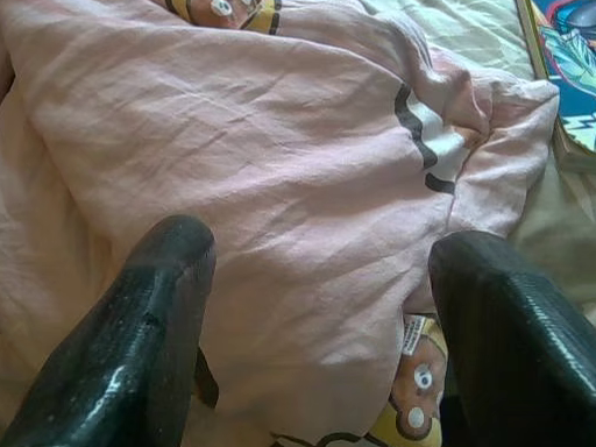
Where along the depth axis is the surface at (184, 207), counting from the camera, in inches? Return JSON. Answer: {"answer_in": 8.4}
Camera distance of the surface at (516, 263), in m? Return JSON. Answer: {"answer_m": 0.079}
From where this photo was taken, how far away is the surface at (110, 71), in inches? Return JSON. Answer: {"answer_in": 9.1}
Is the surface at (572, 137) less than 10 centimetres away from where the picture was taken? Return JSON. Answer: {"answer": false}
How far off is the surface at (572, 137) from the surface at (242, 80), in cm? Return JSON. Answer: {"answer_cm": 21.0}
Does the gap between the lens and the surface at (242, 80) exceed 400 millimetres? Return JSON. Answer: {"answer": false}
